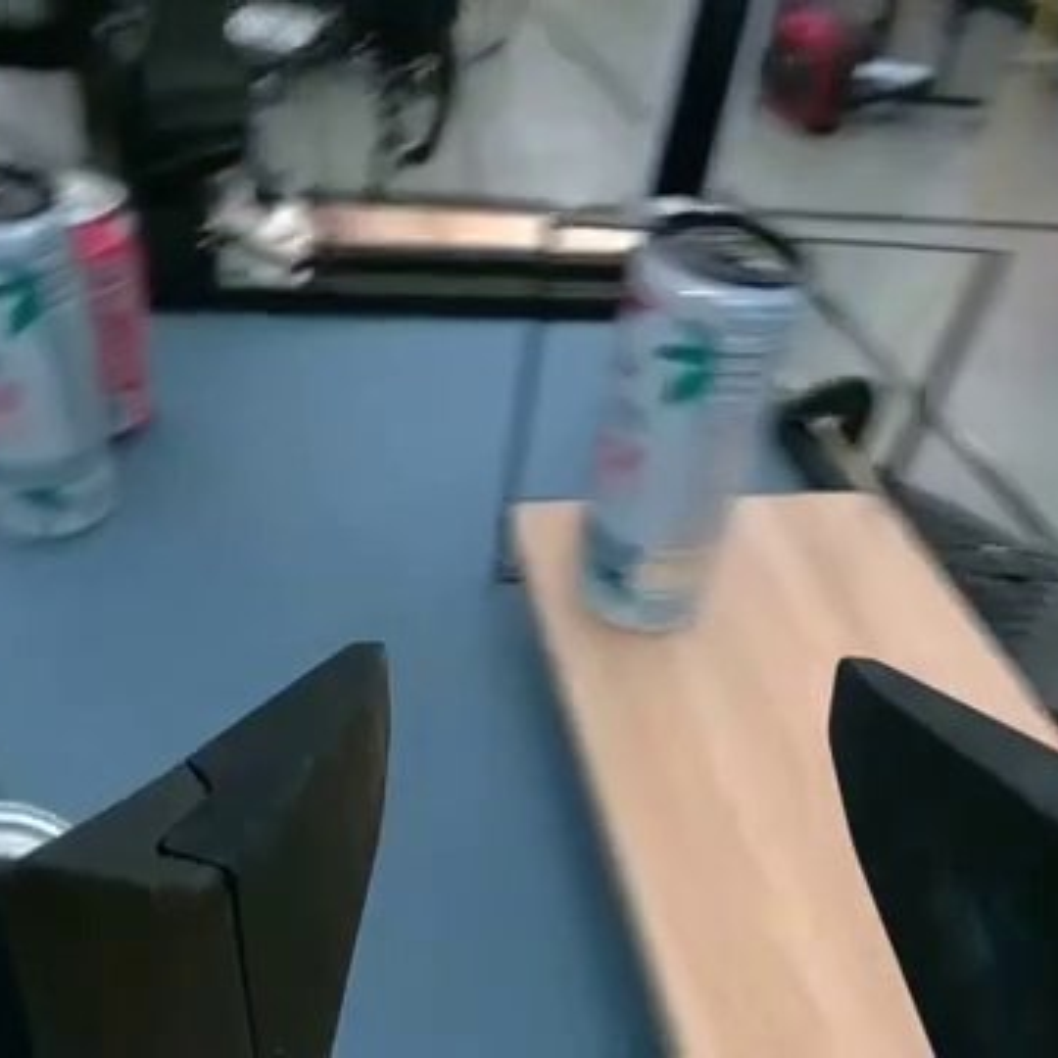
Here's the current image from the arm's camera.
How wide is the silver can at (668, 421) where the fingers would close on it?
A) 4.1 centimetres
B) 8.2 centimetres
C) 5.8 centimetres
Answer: C)
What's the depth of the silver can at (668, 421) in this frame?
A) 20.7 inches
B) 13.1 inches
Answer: B)
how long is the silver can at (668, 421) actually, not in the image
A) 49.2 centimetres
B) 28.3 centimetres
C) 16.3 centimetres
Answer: C)
